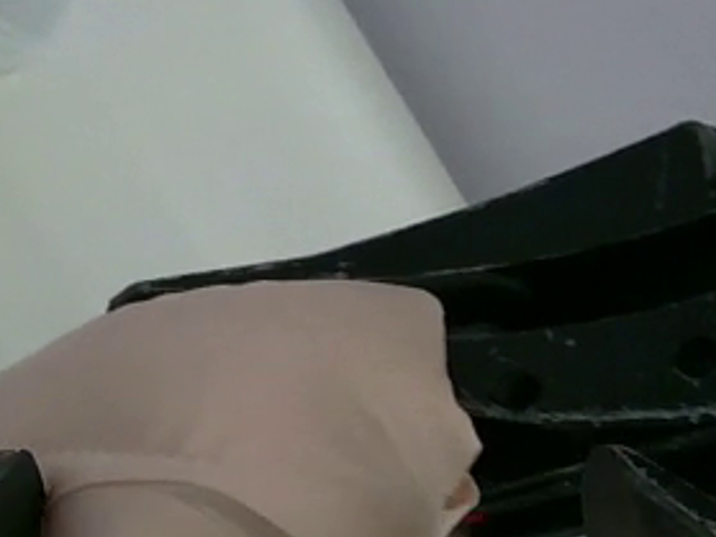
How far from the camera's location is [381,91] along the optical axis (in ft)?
2.914

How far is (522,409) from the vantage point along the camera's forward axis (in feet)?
0.617

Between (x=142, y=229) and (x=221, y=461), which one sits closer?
(x=221, y=461)

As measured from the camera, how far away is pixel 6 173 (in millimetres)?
592

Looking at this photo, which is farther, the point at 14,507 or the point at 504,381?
the point at 504,381

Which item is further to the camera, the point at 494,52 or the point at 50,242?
the point at 494,52

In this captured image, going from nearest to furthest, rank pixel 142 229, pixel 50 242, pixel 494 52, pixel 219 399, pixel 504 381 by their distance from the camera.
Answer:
pixel 219 399, pixel 504 381, pixel 50 242, pixel 142 229, pixel 494 52

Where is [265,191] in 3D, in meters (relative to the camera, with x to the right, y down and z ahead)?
(-0.068, -0.055, 0.738)

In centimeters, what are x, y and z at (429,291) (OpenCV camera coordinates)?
(1.4, 0.5, 20.1)

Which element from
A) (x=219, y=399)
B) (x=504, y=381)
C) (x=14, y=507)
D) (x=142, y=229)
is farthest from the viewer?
(x=142, y=229)

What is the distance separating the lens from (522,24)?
869 millimetres

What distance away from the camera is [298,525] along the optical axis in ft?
0.472

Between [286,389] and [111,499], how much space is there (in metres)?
0.032

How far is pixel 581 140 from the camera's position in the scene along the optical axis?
87.6cm

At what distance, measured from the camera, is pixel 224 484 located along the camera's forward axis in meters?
0.142

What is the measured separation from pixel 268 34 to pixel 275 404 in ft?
2.277

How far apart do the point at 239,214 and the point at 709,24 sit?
15.32 inches

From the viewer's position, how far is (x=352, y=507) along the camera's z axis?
150 mm

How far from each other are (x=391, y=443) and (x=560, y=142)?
2.491ft

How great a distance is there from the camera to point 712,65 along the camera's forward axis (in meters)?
0.802

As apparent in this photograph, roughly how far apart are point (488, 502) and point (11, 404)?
0.106 m

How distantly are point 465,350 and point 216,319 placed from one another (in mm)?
52

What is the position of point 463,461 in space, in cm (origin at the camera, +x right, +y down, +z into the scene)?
(1.7, 3.2, 16.5)
